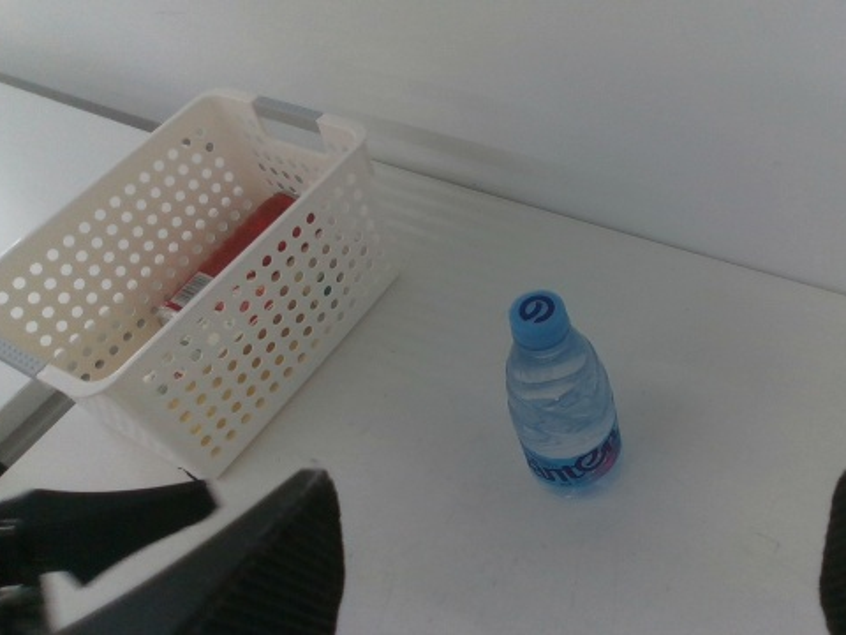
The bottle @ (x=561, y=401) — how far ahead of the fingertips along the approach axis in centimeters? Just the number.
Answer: 30.9
